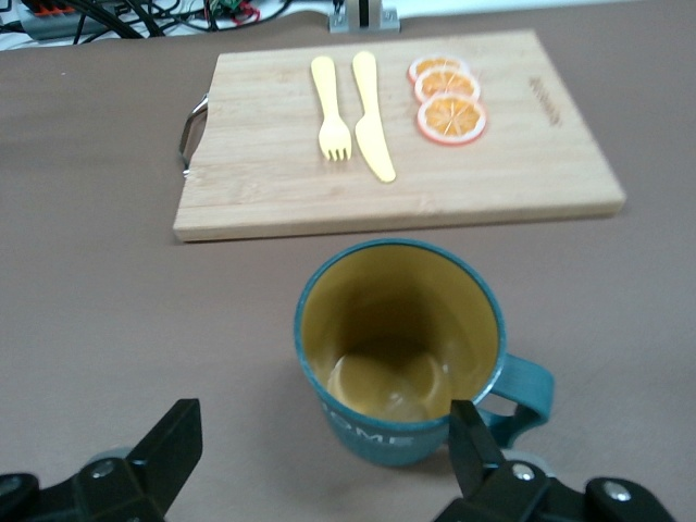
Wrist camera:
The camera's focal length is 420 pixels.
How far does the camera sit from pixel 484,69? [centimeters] approximately 39.7 centimeters
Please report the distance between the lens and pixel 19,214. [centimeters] approximately 34.6 centimeters
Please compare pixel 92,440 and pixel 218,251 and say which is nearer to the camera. pixel 92,440
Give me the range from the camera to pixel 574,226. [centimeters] approximately 30.6 centimeters
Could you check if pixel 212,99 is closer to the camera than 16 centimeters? nope
